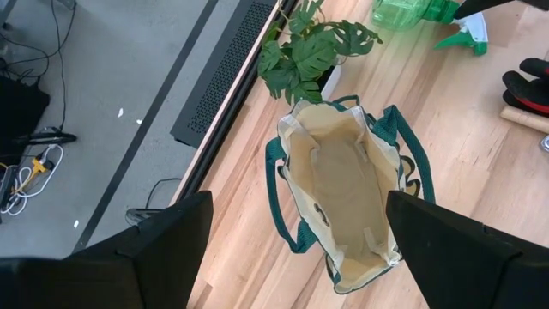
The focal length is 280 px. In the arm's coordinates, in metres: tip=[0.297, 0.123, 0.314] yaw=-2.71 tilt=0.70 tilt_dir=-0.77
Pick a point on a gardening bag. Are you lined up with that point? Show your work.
Gardening bag: pixel (344, 167)
Going straight down, the gripper lands at: (350, 231)
Error right in the image ≈ -0.001 m
Error up in the image ≈ 0.095 m
Image right, in the arm's axes = (cos(yaw), sin(yaw)) = (cos(-2.71), sin(-2.71)) = (-0.908, -0.418)
Image up, in the arm's axes = (-sin(yaw), cos(yaw)) = (0.418, -0.908)
Move = error right × image right + error up × image up = -0.001 × (-0.908, -0.418) + 0.095 × (0.418, -0.908) = (0.041, -0.086) m
New position = tip + move = (0.297, 0.123) + (0.041, -0.086) = (0.338, 0.037) m
Length of the move = √(0.041² + (-0.086)²) = 0.095 m
Lined up (within 0.02 m)? 0.095 ≥ 0.02, so no
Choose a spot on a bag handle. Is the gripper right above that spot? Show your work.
Bag handle: pixel (300, 245)
Going straight down, the gripper lands at: (350, 231)
Error right in the image ≈ -0.046 m
Error up in the image ≈ -0.018 m
Image right, in the arm's axes = (cos(yaw), sin(yaw)) = (cos(-2.71), sin(-2.71)) = (-0.908, -0.418)
Image up, in the arm's axes = (-sin(yaw), cos(yaw)) = (0.418, -0.908)
Move = error right × image right + error up × image up = -0.046 × (-0.908, -0.418) + (-0.018) × (0.418, -0.908) = (0.034, 0.036) m
New position = tip + move = (0.297, 0.123) + (0.034, 0.036) = (0.331, 0.159) m
Length of the move = √(0.034² + 0.036²) = 0.050 m
Lined up (within 0.02 m)? 0.050 ≥ 0.02, so no
